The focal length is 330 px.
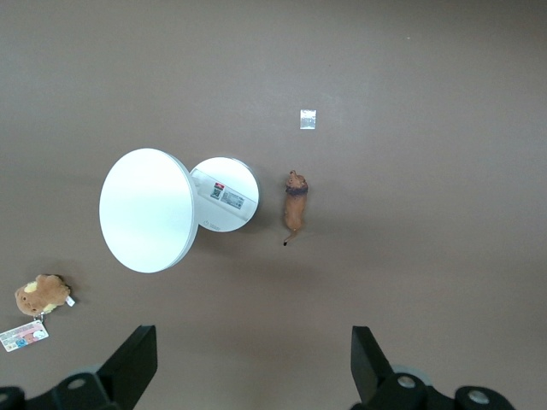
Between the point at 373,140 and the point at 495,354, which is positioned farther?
the point at 495,354

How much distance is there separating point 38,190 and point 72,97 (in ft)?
0.55

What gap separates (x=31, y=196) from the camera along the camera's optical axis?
1.826 ft

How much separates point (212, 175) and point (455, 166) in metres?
0.39

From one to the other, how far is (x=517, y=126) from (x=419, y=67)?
0.603 feet

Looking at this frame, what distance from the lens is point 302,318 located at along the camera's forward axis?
22.92 inches

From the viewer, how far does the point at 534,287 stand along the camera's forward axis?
562 millimetres

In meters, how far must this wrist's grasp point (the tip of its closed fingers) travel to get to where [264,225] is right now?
0.39

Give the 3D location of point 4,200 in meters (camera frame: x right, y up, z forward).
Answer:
(-0.462, 0.014, 0.559)

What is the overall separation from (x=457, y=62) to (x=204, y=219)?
0.46m

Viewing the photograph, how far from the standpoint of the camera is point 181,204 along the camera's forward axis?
0.29m

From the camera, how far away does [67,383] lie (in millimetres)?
103

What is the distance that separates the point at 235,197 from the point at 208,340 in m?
0.27

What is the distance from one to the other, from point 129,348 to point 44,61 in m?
0.58

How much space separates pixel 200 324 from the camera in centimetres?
58.9

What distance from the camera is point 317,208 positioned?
54.9 centimetres

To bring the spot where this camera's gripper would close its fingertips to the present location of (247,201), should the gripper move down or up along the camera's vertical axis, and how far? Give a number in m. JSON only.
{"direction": "up", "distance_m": 0.074}

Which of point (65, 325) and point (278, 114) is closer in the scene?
point (278, 114)

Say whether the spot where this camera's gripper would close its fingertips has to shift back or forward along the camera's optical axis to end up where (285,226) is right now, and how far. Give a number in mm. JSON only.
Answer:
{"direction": "forward", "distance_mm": 392}

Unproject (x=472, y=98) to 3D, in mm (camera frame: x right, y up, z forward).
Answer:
(306, 172, 513)

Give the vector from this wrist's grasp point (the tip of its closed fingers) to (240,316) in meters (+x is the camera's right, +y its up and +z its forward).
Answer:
(-0.053, -0.128, 0.420)

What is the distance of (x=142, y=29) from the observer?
50.8 cm

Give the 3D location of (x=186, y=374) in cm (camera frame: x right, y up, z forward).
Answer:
(-16.5, -30.6, 60.7)

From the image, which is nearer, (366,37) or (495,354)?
(366,37)

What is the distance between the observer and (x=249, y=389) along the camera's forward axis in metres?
0.61
